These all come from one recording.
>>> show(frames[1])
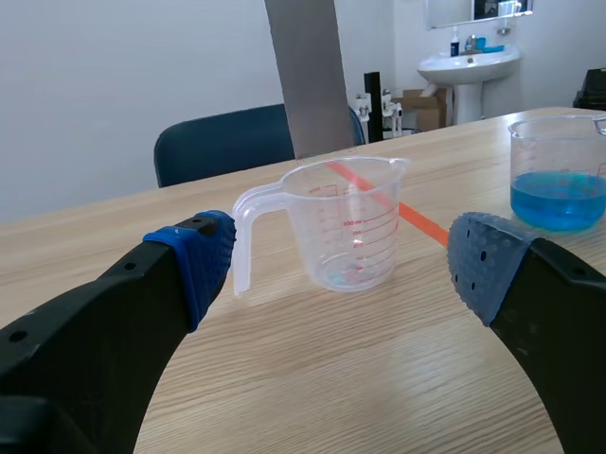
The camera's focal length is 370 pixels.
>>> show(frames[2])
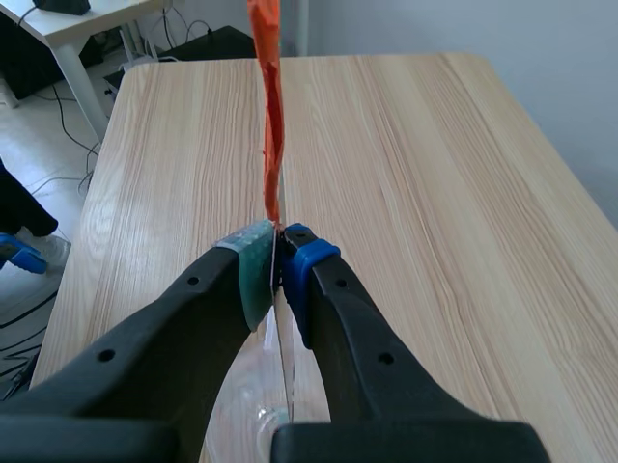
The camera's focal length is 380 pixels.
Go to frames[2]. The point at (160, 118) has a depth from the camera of 52.5cm.
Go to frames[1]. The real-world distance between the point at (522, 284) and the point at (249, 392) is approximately 17.1cm.
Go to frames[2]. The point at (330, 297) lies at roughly 8.4cm from the camera.
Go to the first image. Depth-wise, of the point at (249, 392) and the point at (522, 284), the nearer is the point at (522, 284).
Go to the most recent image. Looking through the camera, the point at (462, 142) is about 51.0cm away.
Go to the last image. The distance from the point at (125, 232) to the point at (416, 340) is 31.9cm.
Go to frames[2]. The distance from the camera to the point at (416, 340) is 34.3cm.
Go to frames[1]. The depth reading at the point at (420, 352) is 22.7cm.
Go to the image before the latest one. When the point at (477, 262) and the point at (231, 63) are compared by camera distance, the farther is the point at (231, 63).
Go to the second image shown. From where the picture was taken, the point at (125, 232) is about 40.5cm away.
